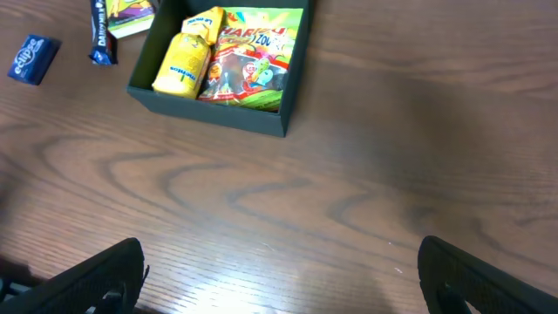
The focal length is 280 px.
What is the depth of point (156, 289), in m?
0.356
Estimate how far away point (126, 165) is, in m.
0.402
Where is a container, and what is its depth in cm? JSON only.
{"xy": [210, 112], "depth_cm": 36.3}
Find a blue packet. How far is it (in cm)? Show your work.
Location: (34, 58)
Endpoints: (21, 81), (45, 37)
Apparent size = √((45 − 21)² + (81 − 37)²) = 50 px
Actual size ≈ 8.0 cm
Depth = focal length × actual size / apparent size = 280 × 8.0 / 50 = 44.8 cm
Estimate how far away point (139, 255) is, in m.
0.097
